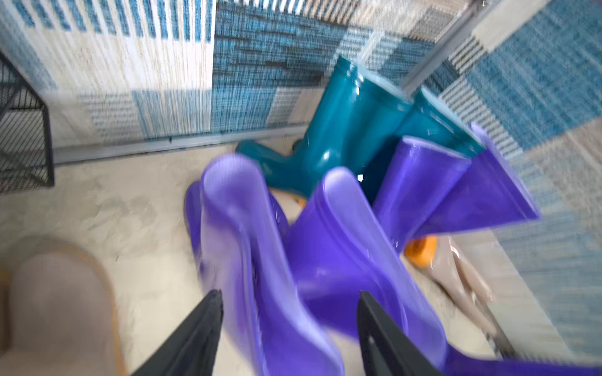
Query: How far would my fingertips travel in a straight line to get to the beige boot at <61, 302>? I need it in m.
Result: 0.341 m.
Query: How far would my fingertips travel in a straight line to get to the glossy purple boot at <247, 248>? I need it in m.
Result: 0.052 m.
